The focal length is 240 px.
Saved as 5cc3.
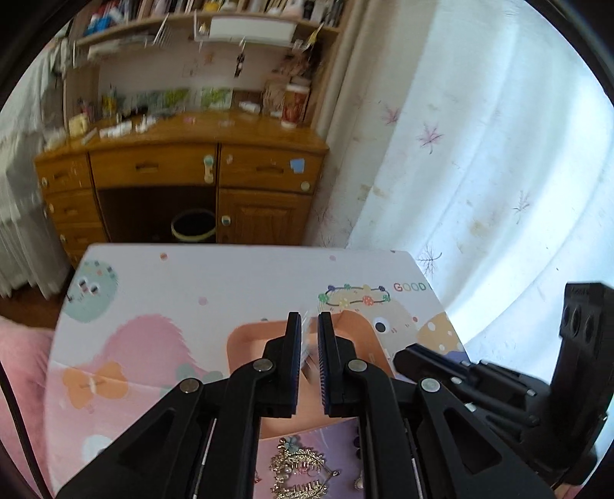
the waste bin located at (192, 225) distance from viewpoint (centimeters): 105.0
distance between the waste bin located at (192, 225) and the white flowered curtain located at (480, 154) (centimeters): 113.5
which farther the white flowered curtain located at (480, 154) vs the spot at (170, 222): spot at (170, 222)
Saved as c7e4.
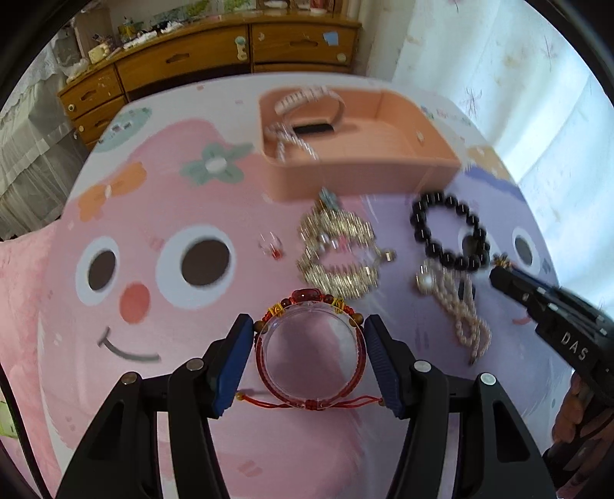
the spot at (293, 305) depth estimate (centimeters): 12.8
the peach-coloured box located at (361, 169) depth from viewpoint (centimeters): 17.1
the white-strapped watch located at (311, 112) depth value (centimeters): 23.6
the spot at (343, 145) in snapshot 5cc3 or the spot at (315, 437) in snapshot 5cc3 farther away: spot at (343, 145) in snapshot 5cc3
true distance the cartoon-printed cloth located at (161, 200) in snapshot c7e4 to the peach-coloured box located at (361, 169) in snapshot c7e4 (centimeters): 18.3
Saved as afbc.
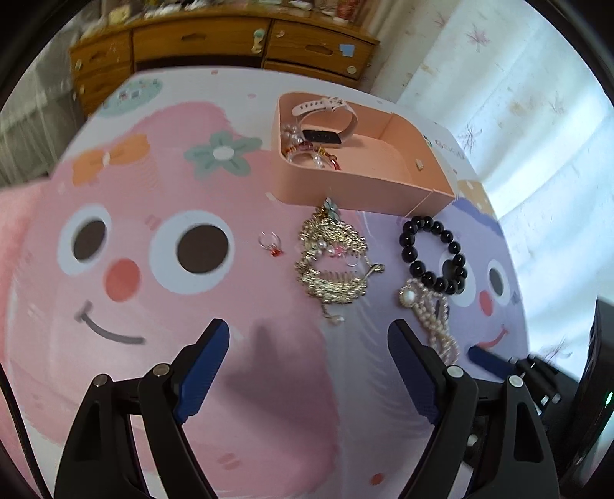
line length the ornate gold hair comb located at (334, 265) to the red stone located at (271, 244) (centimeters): 5.2
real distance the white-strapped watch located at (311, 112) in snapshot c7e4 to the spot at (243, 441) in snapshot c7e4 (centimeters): 31.9
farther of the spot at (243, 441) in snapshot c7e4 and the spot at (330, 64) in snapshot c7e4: spot at (330, 64) in snapshot c7e4
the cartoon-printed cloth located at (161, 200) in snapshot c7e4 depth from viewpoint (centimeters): 19.1
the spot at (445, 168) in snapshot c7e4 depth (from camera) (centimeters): 17.5
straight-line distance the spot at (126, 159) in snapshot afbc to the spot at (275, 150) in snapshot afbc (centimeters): 16.2
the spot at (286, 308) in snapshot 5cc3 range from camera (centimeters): 33.4
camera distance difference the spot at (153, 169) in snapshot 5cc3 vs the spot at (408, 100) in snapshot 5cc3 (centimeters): 26.6
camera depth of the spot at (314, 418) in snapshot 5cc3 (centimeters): 22.7
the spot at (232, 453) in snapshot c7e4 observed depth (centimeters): 11.5
